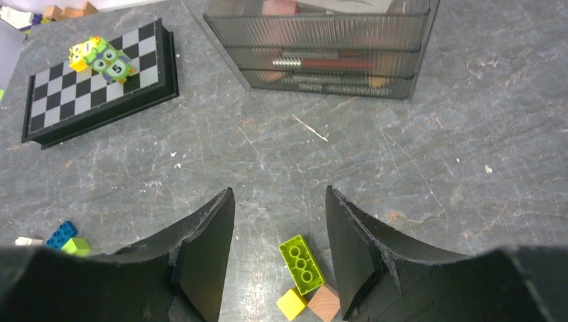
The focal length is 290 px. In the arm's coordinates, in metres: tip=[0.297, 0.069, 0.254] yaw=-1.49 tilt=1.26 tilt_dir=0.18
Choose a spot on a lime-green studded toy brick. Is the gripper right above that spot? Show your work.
Lime-green studded toy brick: at (302, 266)
Where the gripper would land: (333, 239)
Gap right in the picture ≈ -0.038 m
Gap up in the picture ≈ -0.033 m
Picture right, in the arm's axes = (cos(yaw), sin(yaw)) = (cos(-1.49), sin(-1.49)) = (0.081, -0.997)
Picture up, in the arm's axes = (-sin(yaw), cos(yaw)) = (0.997, 0.081)
Move = gap right × picture right + gap up × picture up = -0.038 × (0.081, -0.997) + (-0.033) × (0.997, 0.081) = (-0.036, 0.035) m
New position = tip + move = (0.297, 0.069) + (-0.036, 0.035) = (0.261, 0.104) m
Distance to move = √((-0.036)² + 0.035²) = 0.050 m
Lined up (within 0.02 m)? 0.050 ≥ 0.02, so no
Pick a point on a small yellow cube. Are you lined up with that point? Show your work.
Small yellow cube: at (293, 303)
Where the gripper would land: (333, 239)
Gap right in the picture ≈ -0.048 m
Gap up in the picture ≈ -0.073 m
Picture right, in the arm's axes = (cos(yaw), sin(yaw)) = (cos(-1.49), sin(-1.49)) = (0.081, -0.997)
Picture up, in the arm's axes = (-sin(yaw), cos(yaw)) = (0.997, 0.081)
Move = gap right × picture right + gap up × picture up = -0.048 × (0.081, -0.997) + (-0.073) × (0.997, 0.081) = (-0.077, 0.042) m
New position = tip + move = (0.297, 0.069) + (-0.077, 0.042) = (0.220, 0.111) m
Distance to move = √((-0.077)² + 0.042²) = 0.088 m
Lined up (within 0.02 m)? 0.088 ≥ 0.02, so no
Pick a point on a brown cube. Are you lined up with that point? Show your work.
Brown cube: at (324, 303)
Where the gripper would land: (333, 239)
Gap right in the picture ≈ -0.011 m
Gap up in the picture ≈ -0.072 m
Picture right, in the arm's axes = (cos(yaw), sin(yaw)) = (cos(-1.49), sin(-1.49)) = (0.081, -0.997)
Picture up, in the arm's axes = (-sin(yaw), cos(yaw)) = (0.997, 0.081)
Move = gap right × picture right + gap up × picture up = -0.011 × (0.081, -0.997) + (-0.072) × (0.997, 0.081) = (-0.073, 0.005) m
New position = tip + move = (0.297, 0.069) + (-0.073, 0.005) = (0.224, 0.074) m
Distance to move = √((-0.073)² + 0.005²) = 0.073 m
Lined up (within 0.02 m)? 0.073 ≥ 0.02, so no
